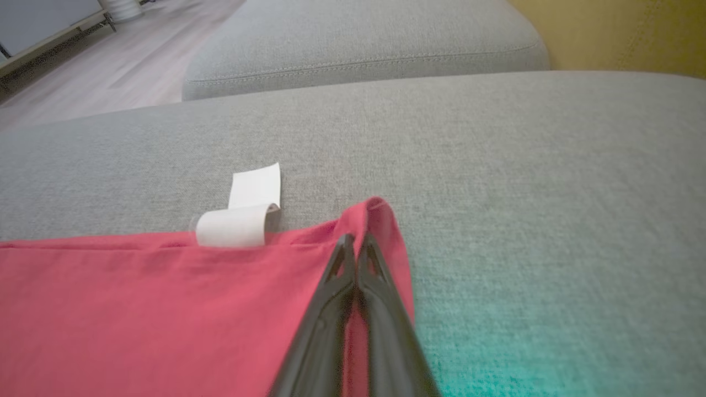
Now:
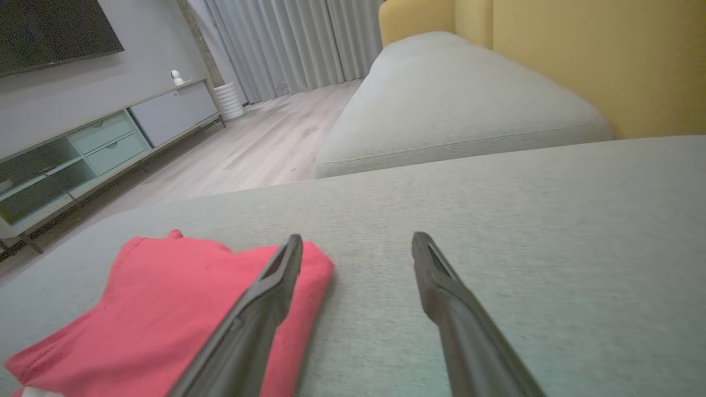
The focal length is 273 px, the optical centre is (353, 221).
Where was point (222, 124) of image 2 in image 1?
[110, 27]
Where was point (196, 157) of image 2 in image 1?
[74, 71]
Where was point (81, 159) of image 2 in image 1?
out of view
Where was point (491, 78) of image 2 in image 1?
out of view
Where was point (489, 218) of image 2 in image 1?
[346, 186]
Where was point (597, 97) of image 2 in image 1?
[540, 16]
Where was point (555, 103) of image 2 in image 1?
[492, 17]
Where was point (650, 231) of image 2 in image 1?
[585, 222]
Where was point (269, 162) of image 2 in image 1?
[167, 80]
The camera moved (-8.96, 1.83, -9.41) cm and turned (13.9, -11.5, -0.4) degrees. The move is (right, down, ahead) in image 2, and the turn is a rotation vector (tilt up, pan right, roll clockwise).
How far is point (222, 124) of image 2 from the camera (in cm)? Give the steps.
Same point in image 1: (110, 27)
Lens distortion: too large to triangulate
Depth by eye ≈ 290.7 cm
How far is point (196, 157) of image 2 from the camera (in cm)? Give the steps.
Same point in image 1: (74, 71)
Lens distortion: too large to triangulate
Depth by eye ≈ 213.0 cm
